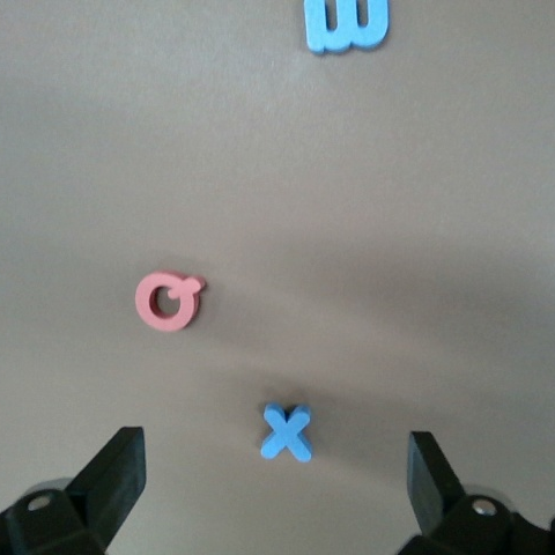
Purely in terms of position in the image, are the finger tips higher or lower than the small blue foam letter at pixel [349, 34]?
Lower.
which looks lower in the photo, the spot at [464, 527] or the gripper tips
The spot at [464, 527].
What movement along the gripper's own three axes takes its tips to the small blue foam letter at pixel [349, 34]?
3.0 cm to the right, 16.9 cm up, 4.9 cm forward.
